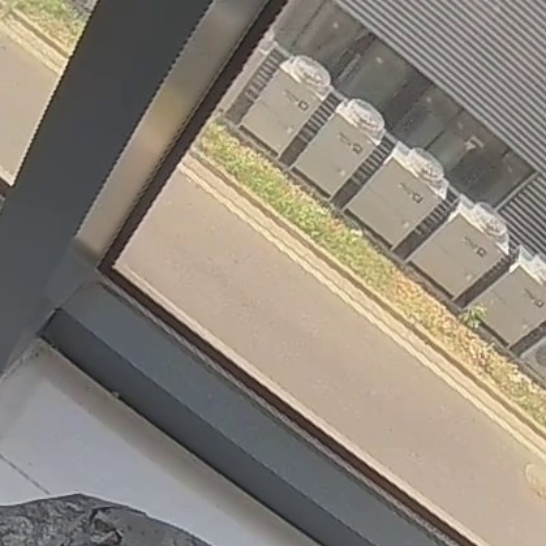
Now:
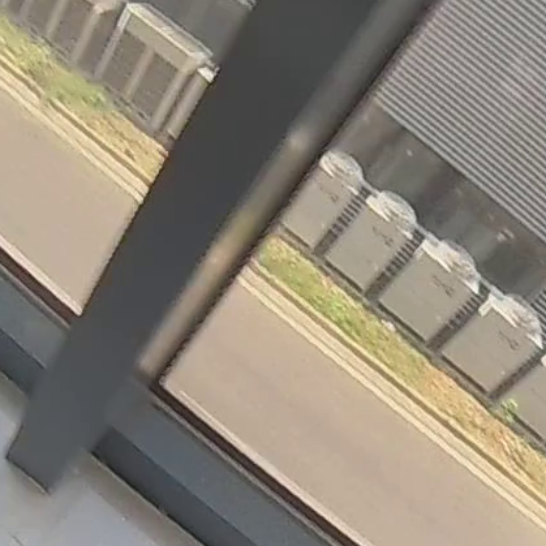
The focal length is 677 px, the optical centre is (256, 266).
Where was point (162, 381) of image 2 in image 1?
[111, 262]
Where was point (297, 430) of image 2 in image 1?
[253, 309]
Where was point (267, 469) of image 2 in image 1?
[224, 352]
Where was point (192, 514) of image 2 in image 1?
[146, 398]
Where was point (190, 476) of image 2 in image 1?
[144, 359]
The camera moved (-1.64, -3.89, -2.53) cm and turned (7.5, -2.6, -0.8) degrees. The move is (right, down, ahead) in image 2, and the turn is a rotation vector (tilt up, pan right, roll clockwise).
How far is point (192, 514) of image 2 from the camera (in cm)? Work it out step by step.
In image 1: (146, 398)
Lens distortion: too large to triangulate
Depth ~ 68.5 cm
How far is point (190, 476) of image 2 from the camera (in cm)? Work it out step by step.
In image 1: (144, 359)
Lens distortion: too large to triangulate
Depth ~ 69.0 cm
